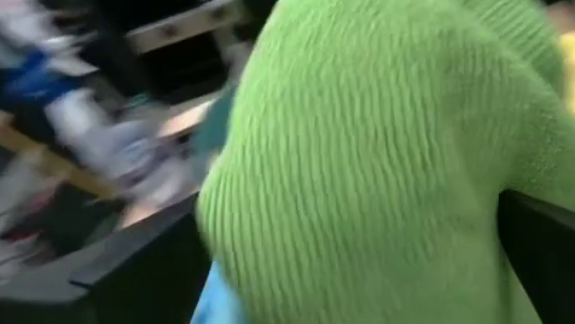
nearer of the point at 530,34 and the point at 174,177 = the point at 530,34
nearer of the point at 140,210 and the point at 503,163 = the point at 503,163
nearer of the point at 538,225 and the point at 167,84 = the point at 538,225
measured distance the point at 167,84 to the point at 530,34 = 0.14m
Euclidean the point at 174,177–the point at 503,163 = 0.58m
range to the point at 541,161 = 0.09m
